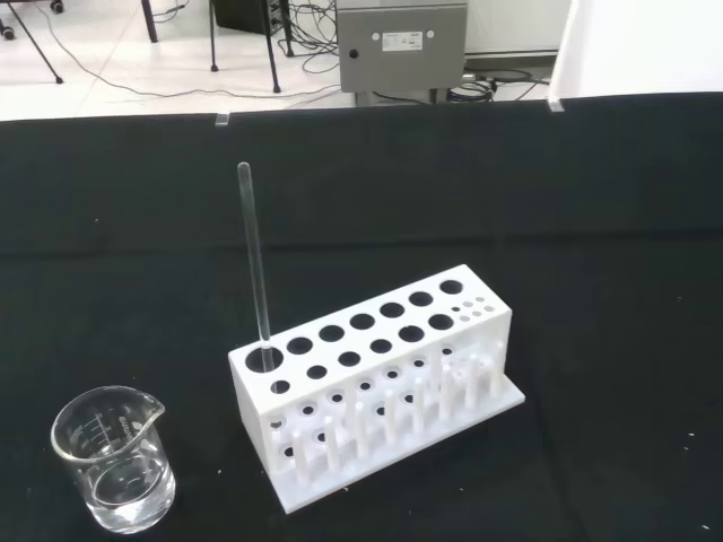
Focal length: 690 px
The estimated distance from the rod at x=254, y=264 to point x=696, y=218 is 57.0 centimetres.
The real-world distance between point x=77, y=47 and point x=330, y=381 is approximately 285.8 centimetres.
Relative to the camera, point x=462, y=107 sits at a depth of 105.1 centimetres.
